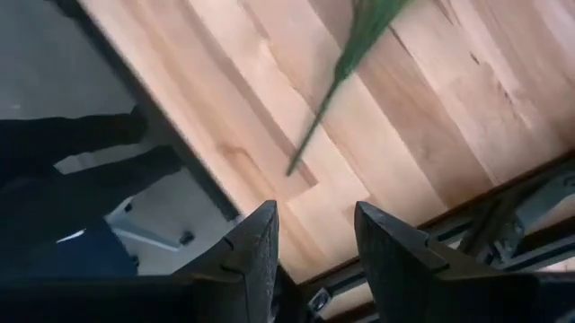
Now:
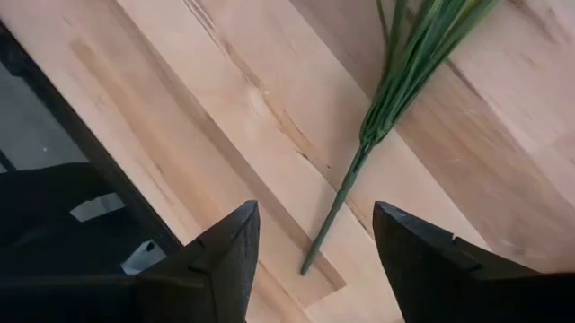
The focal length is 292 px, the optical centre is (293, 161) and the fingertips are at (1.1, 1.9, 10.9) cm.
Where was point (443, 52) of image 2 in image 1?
[388, 17]
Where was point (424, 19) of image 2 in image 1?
out of view
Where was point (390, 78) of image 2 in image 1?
[356, 34]
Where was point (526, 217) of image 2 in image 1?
[431, 133]
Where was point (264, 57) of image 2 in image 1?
[272, 17]
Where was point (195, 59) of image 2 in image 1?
[221, 15]
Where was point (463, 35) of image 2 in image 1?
[400, 8]
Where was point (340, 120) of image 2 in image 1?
[321, 64]
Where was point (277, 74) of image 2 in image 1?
[280, 29]
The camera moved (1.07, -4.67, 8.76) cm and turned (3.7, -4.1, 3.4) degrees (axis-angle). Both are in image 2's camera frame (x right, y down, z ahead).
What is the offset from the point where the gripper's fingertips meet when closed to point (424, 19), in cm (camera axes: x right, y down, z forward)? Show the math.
In image 1: out of view, so can't triangulate
Estimated depth ≈ 13.5 cm
Right of the camera = (x - centre x) × depth / focal length = (424 - 293) × 13.5 / 292 = 6.1 cm
Down from the camera = (y - centre y) × depth / focal length = (19 - 161) × 13.5 / 292 = -6.6 cm
Offset = (right, down, depth) - fingertips = (6.1, -6.6, 13.5) - (1.1, 1.9, 10.9) = (5.0, -8.5, 2.6) cm
Between the fingers? no
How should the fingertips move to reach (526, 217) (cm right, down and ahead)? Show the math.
In image 1: (431, 133)
Lens distortion: small
Without the rotation = (431, 133) rotated by (-3.7, 4.1, -3.4) degrees = (455, 142)
Disparity in y = 142 - 217 = -75 px
Pixels from centre = 142 - 161 = -19 px
Depth = (focal length × move down - pixels from centre × move ahead) / disparity = (292 × (-4.67) - (-19) × 8.76) / (-75) = (-1363.64 - (-166.44)) / (-75) = -1197.2 / (-75) = 16.0 cm
Right of the camera = (x - centre x) × depth / focal length = (526 - 293) × 16.0 / 292 = 12.8 cm
Down from the camera = (y - centre y) × depth / focal length = (217 - 161) × 16.0 / 292 = 3.1 cm
Offset = (right, down, depth) - fingertips = (12.8, 3.1, 16.0) - (1.1, 1.9, 10.9) = (11.7, 1.2, 5.1) cm
Between the fingers? no
